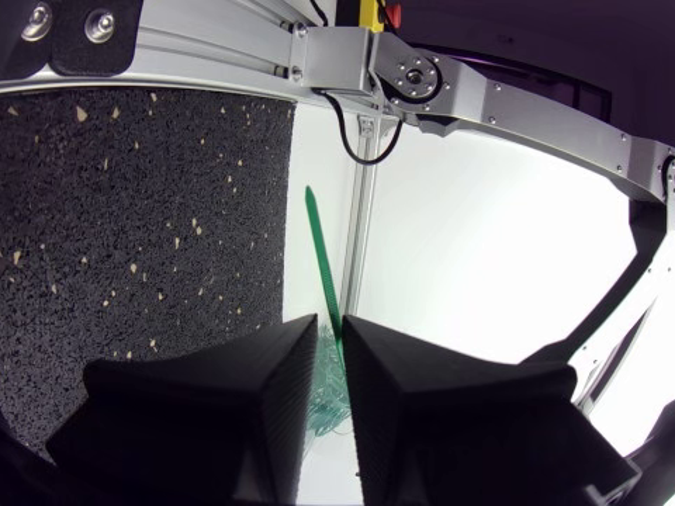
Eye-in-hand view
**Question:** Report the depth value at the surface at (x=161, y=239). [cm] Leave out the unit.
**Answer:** 17.6

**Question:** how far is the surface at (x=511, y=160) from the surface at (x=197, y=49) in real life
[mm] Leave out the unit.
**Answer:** 641

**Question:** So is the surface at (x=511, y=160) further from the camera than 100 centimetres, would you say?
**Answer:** Nope.

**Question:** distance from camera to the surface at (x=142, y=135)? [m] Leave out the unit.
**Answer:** 0.141

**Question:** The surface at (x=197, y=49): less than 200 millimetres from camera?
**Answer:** Yep.

